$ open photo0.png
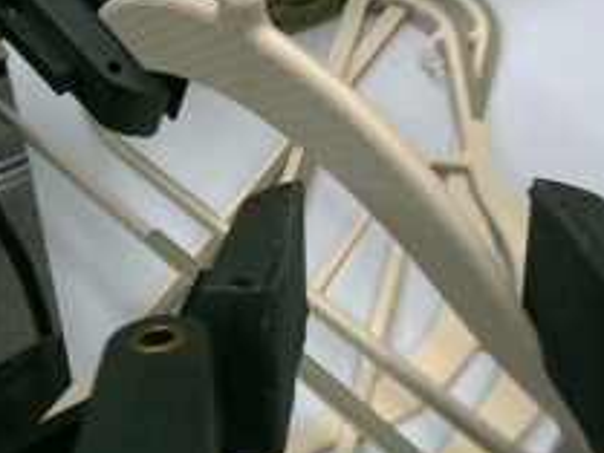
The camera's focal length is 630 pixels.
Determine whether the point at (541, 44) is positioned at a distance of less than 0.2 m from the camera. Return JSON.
{"answer": false}
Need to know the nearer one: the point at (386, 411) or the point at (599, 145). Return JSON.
{"answer": "point at (386, 411)"}
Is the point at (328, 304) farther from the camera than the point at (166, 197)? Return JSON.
{"answer": false}
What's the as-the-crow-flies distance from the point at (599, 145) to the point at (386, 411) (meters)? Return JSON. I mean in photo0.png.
{"answer_m": 0.157}
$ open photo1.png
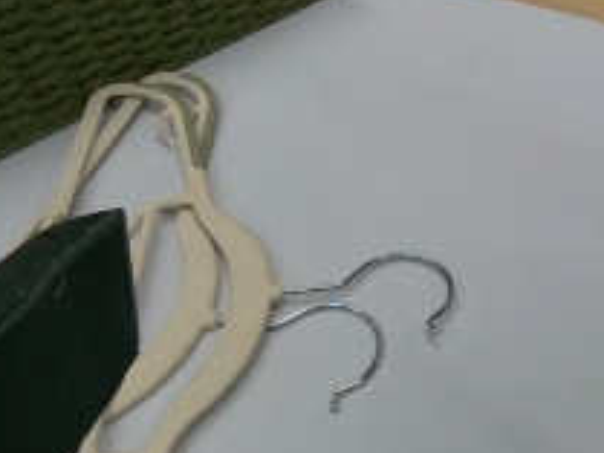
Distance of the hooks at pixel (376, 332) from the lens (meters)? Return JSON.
{"answer_m": 0.269}
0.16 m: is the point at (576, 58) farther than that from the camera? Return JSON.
{"answer": true}
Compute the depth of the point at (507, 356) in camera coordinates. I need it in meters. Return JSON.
{"answer_m": 0.249}
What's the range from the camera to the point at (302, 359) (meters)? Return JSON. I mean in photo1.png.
{"answer_m": 0.268}
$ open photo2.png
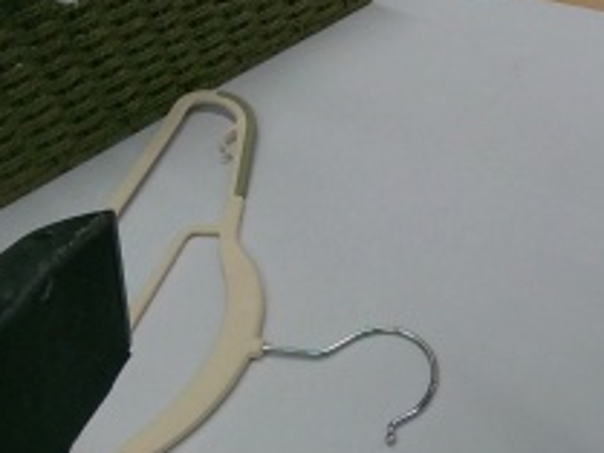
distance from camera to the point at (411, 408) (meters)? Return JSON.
{"answer_m": 0.240}
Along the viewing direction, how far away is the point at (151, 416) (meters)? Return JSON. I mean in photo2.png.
{"answer_m": 0.269}
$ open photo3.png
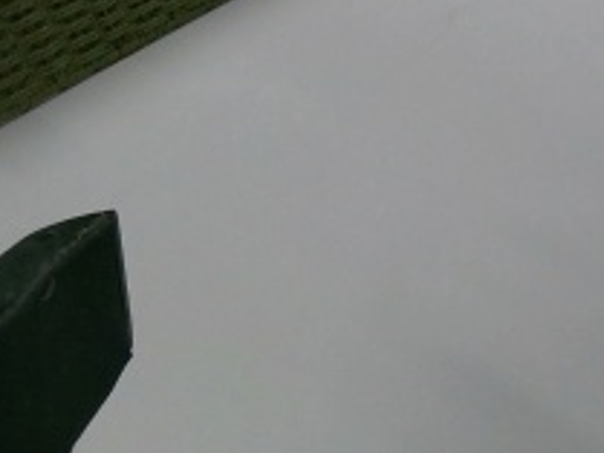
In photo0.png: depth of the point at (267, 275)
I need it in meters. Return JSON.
{"answer_m": 0.075}
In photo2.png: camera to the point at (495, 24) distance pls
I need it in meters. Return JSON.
{"answer_m": 0.454}
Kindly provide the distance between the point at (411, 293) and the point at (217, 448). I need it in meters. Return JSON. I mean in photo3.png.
{"answer_m": 0.092}
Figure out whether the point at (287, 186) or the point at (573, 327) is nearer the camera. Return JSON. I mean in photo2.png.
{"answer": "point at (573, 327)"}
